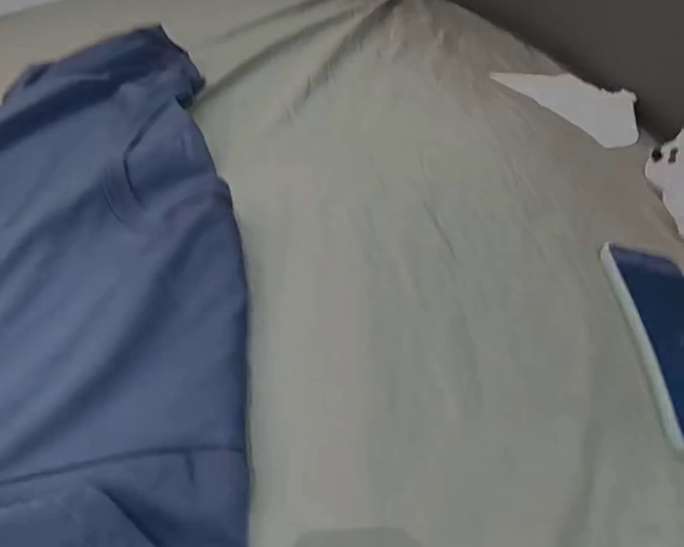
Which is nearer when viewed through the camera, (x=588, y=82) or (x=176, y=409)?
(x=176, y=409)

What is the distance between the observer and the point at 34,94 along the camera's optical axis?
0.384 metres

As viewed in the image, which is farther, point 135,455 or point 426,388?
point 426,388

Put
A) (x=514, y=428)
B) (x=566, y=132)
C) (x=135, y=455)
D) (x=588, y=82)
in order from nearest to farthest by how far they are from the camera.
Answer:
(x=135, y=455) < (x=514, y=428) < (x=566, y=132) < (x=588, y=82)

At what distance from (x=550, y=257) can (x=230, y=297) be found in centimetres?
19.7

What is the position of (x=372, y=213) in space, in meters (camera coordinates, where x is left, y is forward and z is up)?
(-0.019, 0.298, 0.037)

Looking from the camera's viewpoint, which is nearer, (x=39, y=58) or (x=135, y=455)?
(x=135, y=455)

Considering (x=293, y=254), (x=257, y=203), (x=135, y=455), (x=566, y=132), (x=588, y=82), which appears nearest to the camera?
(x=135, y=455)

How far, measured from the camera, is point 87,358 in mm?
189

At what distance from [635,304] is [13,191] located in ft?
1.416

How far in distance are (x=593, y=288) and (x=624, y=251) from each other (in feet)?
0.198

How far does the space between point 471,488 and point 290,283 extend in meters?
0.132

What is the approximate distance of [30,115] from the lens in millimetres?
375

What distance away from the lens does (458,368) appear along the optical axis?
0.218 meters

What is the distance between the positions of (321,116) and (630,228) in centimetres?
25.6

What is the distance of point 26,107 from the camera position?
0.372m

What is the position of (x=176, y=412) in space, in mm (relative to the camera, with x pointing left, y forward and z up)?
(67, 177, -55)

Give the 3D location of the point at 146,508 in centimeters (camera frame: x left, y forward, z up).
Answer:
(6.9, 14.3, -8.2)

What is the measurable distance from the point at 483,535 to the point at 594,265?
0.663 ft

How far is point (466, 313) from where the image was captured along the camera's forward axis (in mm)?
245

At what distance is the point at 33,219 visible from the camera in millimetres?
269

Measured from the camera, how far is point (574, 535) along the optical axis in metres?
0.165

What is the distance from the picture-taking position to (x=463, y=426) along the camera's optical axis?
0.196m
